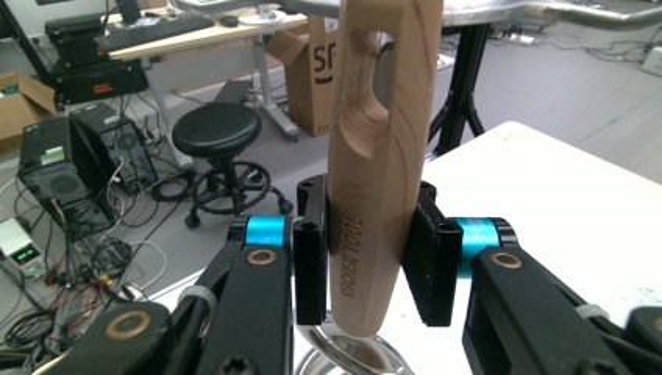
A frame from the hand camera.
The distance between the lens and the surface at (147, 175) is 5.2 feet.
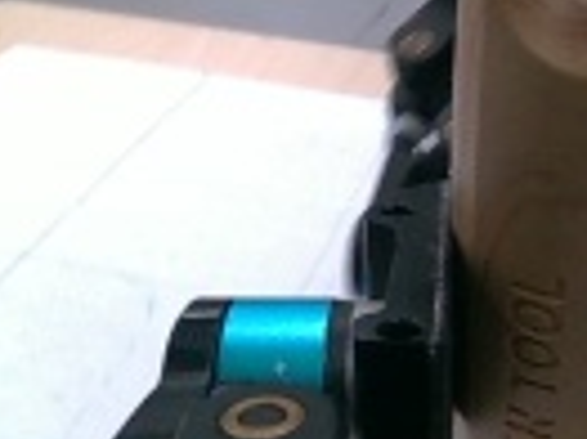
The distance between the lens and the surface at (472, 396) is 0.3 feet.
